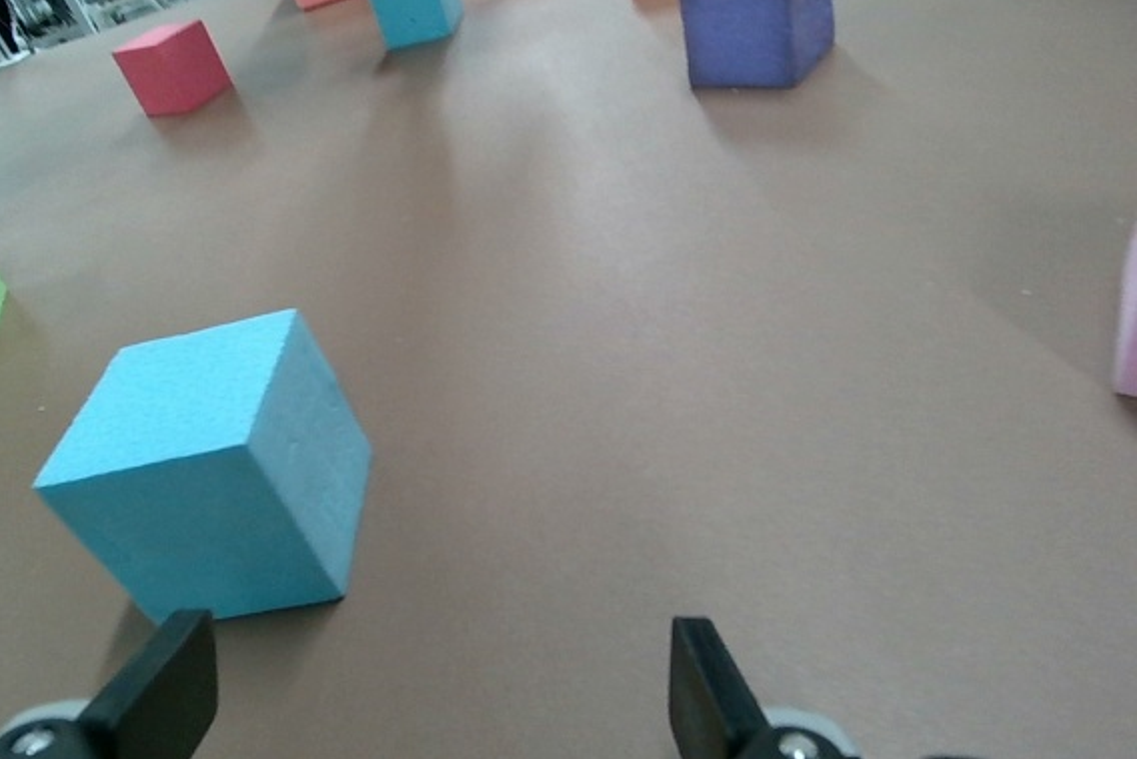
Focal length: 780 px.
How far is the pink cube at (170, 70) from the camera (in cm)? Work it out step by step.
Real span ≈ 8.3 cm
Edge pixels: (132, 91), (213, 47)
Span in the image = √((213 - 132)² + (91 - 47)²) = 92 px
Depth = focal length · real span / span in the image = 780 · 8.3 / 92 = 70.4 cm
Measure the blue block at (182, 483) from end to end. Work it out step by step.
Real span ≈ 9.2 cm
Edge pixels: (57, 513), (367, 441)
Span in the image = √((367 - 57)² + (513 - 441)²) = 318 px
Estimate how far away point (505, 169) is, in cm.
41.9
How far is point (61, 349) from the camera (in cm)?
39.7
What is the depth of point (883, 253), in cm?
27.7
